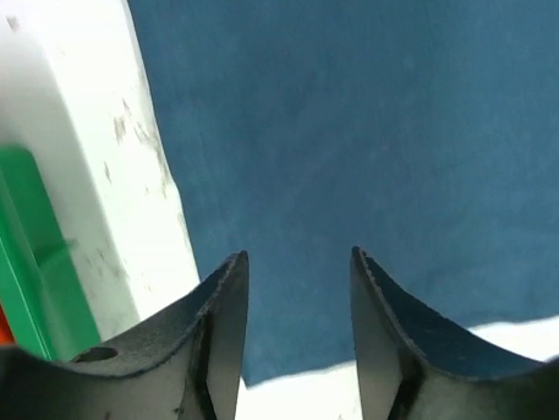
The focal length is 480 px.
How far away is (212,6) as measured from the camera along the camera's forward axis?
202 mm

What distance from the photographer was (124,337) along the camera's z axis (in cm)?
8.6

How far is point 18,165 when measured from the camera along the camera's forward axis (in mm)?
210

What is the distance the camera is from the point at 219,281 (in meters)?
0.12

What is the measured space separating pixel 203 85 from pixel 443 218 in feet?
0.42

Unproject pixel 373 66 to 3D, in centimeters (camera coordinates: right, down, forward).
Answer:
(4.2, -6.3, 20.8)

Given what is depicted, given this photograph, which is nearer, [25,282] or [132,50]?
[25,282]

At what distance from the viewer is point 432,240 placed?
0.765 ft

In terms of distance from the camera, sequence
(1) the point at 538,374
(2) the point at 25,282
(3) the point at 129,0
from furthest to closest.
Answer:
1. (3) the point at 129,0
2. (2) the point at 25,282
3. (1) the point at 538,374

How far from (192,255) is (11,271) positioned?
0.277 ft

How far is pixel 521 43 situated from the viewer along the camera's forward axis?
203 millimetres

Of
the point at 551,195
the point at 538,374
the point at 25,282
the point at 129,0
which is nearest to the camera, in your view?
the point at 538,374

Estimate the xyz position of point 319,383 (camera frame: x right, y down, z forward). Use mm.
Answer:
(22, 95, 262)

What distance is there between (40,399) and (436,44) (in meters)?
0.21

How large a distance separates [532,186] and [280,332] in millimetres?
145

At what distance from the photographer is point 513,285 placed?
0.24m

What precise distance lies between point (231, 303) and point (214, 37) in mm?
136

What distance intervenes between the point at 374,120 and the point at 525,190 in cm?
8.2

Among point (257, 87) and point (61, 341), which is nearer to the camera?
point (61, 341)

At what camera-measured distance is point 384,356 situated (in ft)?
0.28

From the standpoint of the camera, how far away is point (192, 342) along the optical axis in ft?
0.27

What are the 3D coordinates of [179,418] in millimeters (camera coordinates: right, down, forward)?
(-14, 29, 68)
